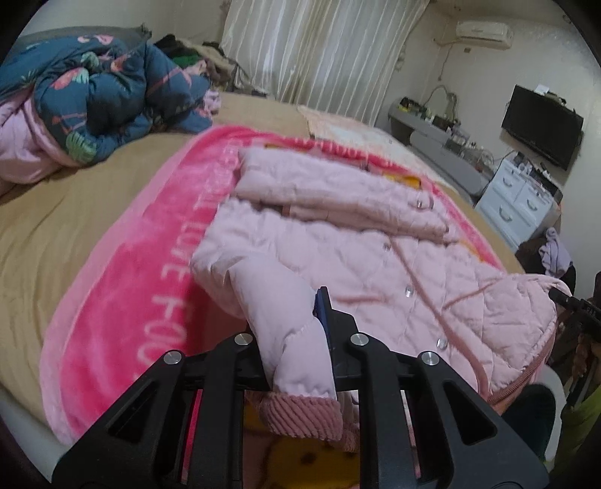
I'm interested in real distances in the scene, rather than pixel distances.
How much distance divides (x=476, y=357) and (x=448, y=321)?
7.2 cm

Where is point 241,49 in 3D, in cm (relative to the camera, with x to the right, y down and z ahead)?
(-66.4, -214.9, 190.6)

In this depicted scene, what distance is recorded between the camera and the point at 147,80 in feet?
1.562

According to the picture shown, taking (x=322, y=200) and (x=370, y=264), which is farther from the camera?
(x=322, y=200)

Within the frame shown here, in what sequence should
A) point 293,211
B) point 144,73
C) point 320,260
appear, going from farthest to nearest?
point 144,73 → point 293,211 → point 320,260

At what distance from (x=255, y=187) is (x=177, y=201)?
153mm

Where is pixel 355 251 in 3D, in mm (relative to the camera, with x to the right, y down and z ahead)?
(83, 17, 337)

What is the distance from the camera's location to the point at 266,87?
2288 mm

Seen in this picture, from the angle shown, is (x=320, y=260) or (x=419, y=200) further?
(x=419, y=200)

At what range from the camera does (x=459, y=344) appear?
23.5cm

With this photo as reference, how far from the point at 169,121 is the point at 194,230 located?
586 millimetres

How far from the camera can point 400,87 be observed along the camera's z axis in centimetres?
238.1

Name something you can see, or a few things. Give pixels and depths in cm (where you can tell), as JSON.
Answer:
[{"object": "pink blanket", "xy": [113, 301], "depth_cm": 19.6}, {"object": "crumpled dark blue floral quilt", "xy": [101, 94]}, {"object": "tan bed", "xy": [56, 226]}, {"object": "pale pink quilted jacket", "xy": [376, 256], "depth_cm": 34.5}, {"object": "television", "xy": [541, 128]}]

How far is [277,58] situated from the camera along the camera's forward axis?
6.685ft

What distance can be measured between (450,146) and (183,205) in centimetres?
256.3

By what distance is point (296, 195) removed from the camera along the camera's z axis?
0.361m

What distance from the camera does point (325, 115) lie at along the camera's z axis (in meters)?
1.473

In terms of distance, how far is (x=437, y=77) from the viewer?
2.114 m
